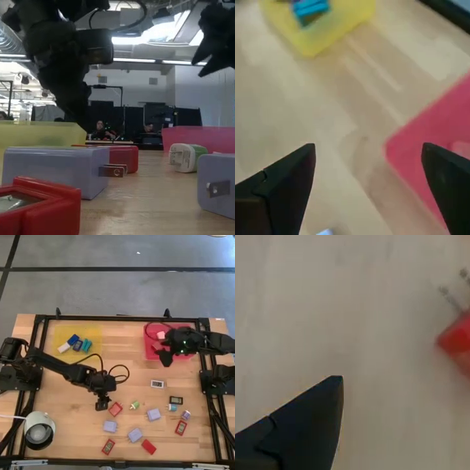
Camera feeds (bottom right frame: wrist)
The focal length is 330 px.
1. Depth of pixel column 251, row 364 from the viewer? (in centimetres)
Approx. 15.1 cm.
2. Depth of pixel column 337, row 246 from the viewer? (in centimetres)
Approx. 15.9 cm.
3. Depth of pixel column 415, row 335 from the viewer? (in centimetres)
Approx. 15.8 cm.
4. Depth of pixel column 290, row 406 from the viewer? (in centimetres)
Approx. 8.3 cm.
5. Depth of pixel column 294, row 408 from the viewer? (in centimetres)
Approx. 8.2 cm.
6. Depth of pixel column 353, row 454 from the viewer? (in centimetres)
Approx. 15.1 cm.
